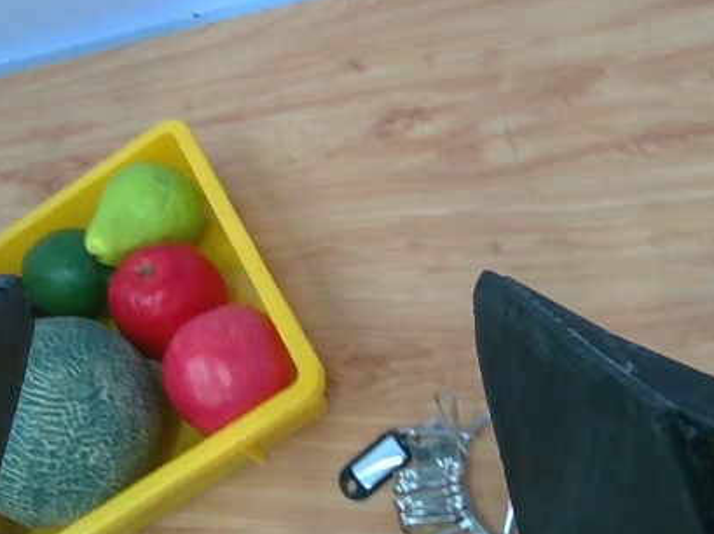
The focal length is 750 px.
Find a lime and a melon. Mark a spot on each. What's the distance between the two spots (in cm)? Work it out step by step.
Lime: pixel (67, 278), depth: about 51.5 cm
Melon: pixel (88, 421), depth: about 40.0 cm
Difference across the image: about 7.6 cm
Depth difference = 51.5 - 40.0 = 11.5 cm
Distance = sqrt(difference across the image^2 + depth difference^2) = sqrt(7.6^2 + 11.5^2) = 13.8 cm
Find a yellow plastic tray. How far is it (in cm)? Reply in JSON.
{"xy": [201, 461], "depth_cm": 40.1}
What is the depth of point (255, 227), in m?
0.547
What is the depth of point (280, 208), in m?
0.547
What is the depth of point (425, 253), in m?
0.480
